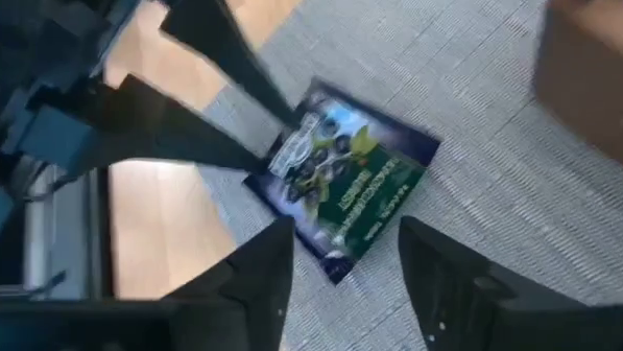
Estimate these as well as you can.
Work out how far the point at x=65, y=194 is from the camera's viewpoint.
Roughly 25.5 centimeters.
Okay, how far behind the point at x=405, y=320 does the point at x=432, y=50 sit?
Roughly 2.3 centimeters.
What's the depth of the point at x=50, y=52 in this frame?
Roughly 10.7 centimeters.
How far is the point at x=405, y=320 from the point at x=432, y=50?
Roughly 10.6 centimeters.
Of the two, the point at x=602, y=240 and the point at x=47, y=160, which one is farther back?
The point at x=47, y=160.
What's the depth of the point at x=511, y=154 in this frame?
Roughly 11.5 centimeters.
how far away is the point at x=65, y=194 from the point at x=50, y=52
Roughly 18.7 centimeters.
